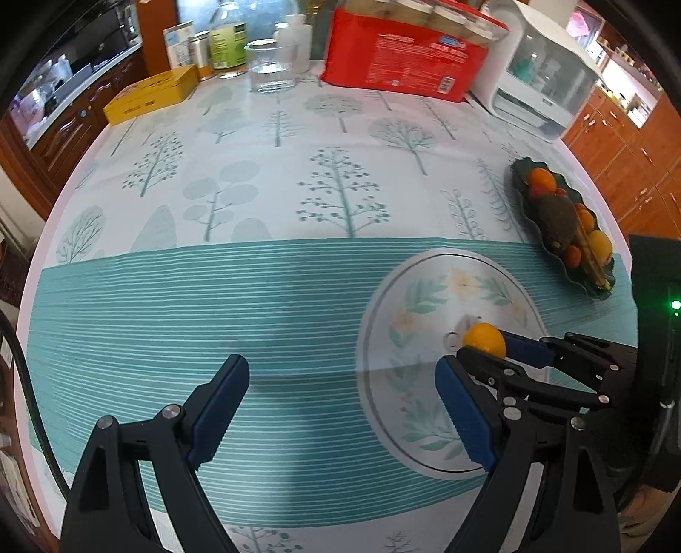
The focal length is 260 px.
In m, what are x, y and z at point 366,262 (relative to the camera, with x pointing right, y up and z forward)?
(0.023, 0.021, 0.215)

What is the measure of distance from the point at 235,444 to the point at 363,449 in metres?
0.089

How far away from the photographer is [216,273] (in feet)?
0.644

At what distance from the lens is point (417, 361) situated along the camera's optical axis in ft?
0.611

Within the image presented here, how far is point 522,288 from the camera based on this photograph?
22.5cm

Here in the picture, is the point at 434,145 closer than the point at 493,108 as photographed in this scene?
Yes

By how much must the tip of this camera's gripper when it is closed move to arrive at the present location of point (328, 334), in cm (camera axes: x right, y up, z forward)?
(-0.7, 0.1, 5.8)

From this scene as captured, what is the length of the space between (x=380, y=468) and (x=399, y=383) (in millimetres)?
66

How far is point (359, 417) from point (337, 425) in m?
0.016

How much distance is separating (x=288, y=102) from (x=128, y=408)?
1.373 ft

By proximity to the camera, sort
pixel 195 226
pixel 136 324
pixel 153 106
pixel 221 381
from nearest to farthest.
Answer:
pixel 221 381 → pixel 136 324 → pixel 195 226 → pixel 153 106

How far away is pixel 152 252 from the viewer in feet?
0.644

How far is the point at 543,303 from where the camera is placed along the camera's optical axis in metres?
0.222

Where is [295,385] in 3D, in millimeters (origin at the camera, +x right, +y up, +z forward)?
(-30, -67, 171)

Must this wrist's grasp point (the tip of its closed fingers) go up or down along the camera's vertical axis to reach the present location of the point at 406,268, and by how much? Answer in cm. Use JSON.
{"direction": "up", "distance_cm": 5.2}

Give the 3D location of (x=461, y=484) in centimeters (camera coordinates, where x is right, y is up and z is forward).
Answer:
(9.8, -15.7, 14.8)

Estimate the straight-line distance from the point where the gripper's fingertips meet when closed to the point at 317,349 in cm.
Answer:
5.5

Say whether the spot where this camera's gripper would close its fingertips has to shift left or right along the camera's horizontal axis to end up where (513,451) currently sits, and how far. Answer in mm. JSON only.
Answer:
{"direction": "right", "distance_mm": 50}

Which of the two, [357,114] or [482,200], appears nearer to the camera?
[482,200]

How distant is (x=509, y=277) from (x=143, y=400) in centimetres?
35.1

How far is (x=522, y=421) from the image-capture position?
0.062 metres

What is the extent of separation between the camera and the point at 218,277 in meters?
0.195

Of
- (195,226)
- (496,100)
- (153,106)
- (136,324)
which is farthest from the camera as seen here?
(496,100)

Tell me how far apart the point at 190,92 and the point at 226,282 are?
424 millimetres

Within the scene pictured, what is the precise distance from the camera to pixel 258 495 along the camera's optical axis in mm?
134

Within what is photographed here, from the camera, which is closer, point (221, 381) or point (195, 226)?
point (221, 381)

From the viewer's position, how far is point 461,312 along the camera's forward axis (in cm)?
20.7
